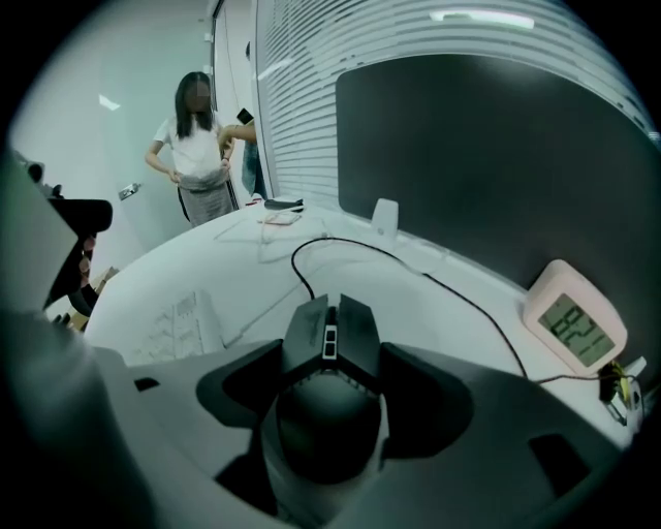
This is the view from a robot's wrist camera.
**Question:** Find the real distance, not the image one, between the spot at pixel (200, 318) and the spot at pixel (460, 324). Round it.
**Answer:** 26 centimetres

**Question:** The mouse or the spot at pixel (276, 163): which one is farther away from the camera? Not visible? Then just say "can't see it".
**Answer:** the spot at pixel (276, 163)

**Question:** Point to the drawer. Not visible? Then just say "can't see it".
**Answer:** can't see it

